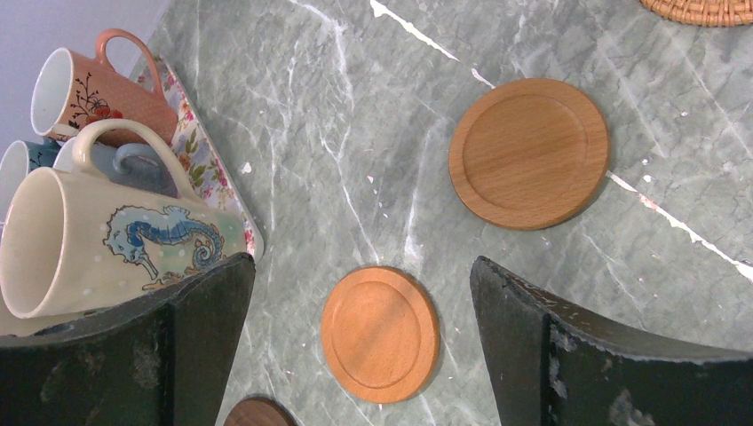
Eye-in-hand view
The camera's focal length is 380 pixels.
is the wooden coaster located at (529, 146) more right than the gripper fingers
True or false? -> True
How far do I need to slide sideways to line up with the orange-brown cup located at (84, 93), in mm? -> Left: 247mm
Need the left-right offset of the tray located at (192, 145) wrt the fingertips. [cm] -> Left: 18.6cm
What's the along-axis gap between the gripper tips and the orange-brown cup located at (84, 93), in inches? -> 8.1in
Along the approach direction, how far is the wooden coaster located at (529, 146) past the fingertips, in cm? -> 9.2cm
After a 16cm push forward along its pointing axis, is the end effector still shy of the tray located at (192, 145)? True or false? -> True
